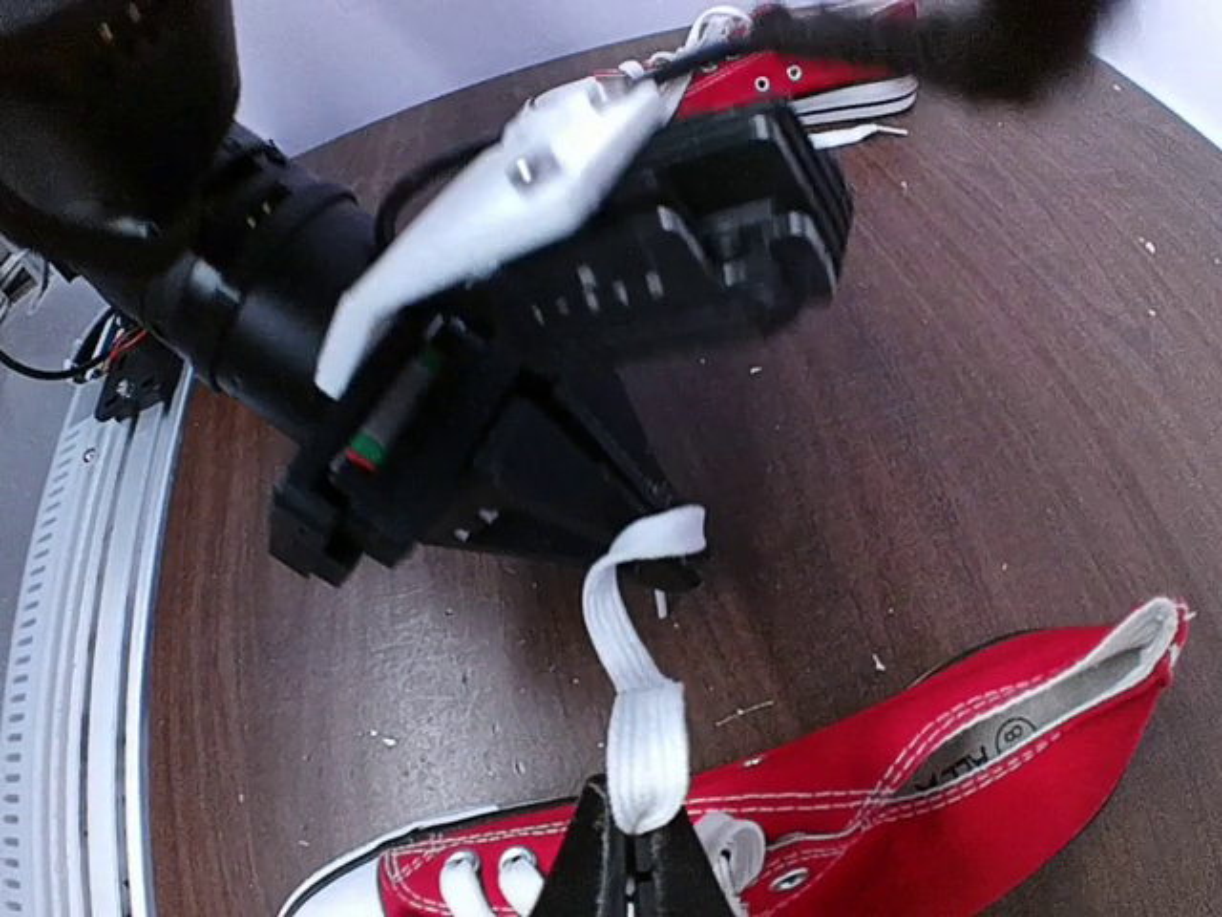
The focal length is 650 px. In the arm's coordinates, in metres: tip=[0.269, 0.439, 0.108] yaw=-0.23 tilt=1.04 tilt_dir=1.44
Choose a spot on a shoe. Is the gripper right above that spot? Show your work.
Shoe: pixel (919, 807)
Spot straight below the gripper: (683, 824)
Gap right in the image: about 0.058 m
Gap up in the image: about -0.004 m
Image right, in the arm's axes = (cos(yaw), sin(yaw)) = (cos(-0.23), sin(-0.23)) = (0.974, -0.228)
Image up, in the arm's axes = (-sin(yaw), cos(yaw)) = (0.228, 0.974)
Move = gap right * image right + gap up * image up = 0.058 * (0.974, -0.228) + (-0.004) * (0.228, 0.974) = (0.056, -0.017) m
New position = tip + move = (0.269, 0.439) + (0.056, -0.017) = (0.325, 0.422) m
Length of the move = sqrt(0.056^2 + (-0.017)^2) = 0.059 m
Lined up (within 0.02 m)? 0.059 >= 0.02, so no
